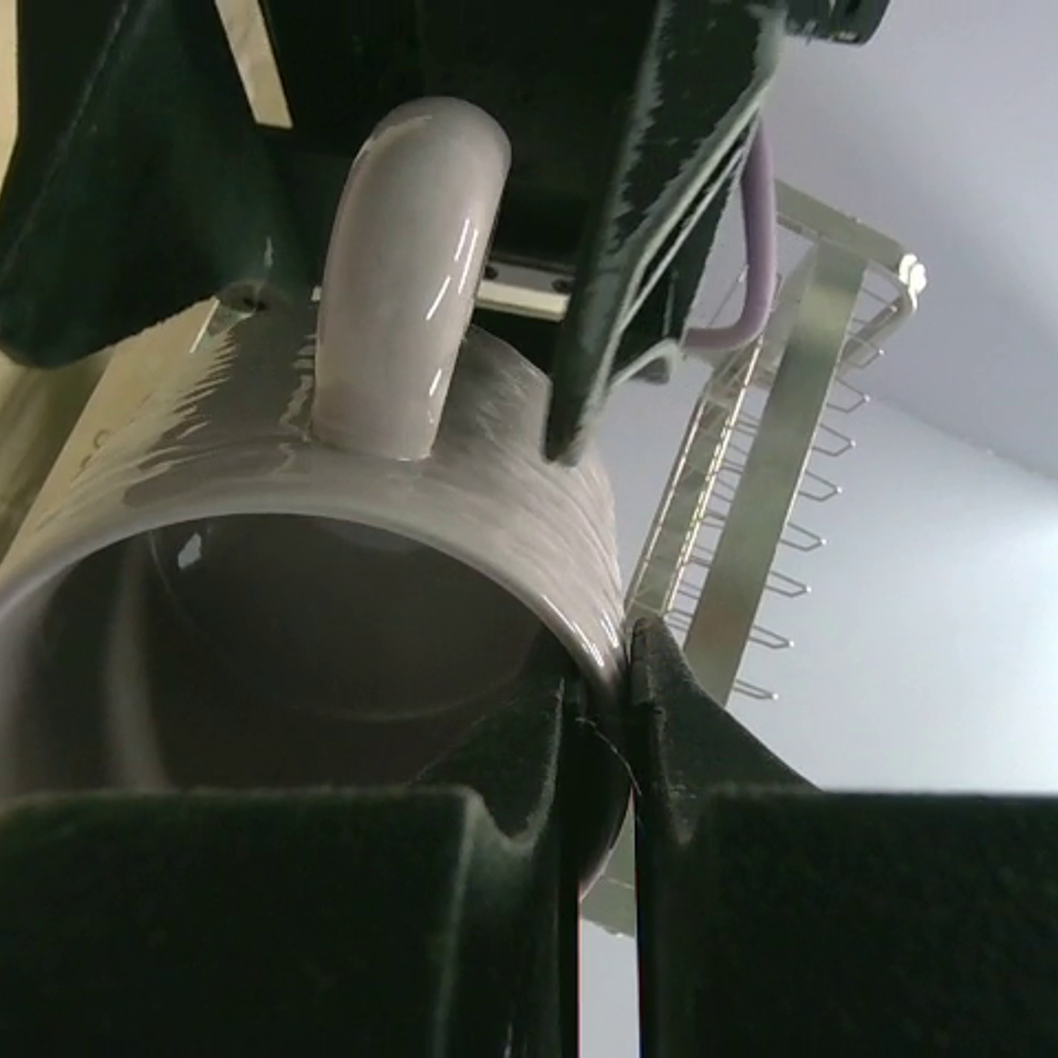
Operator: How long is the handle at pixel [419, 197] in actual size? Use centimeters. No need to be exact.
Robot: Roughly 4 centimetres at its longest.
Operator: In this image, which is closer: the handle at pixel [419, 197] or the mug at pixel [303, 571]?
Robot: That would be the handle.
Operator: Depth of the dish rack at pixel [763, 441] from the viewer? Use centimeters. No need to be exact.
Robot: Around 45 centimetres.
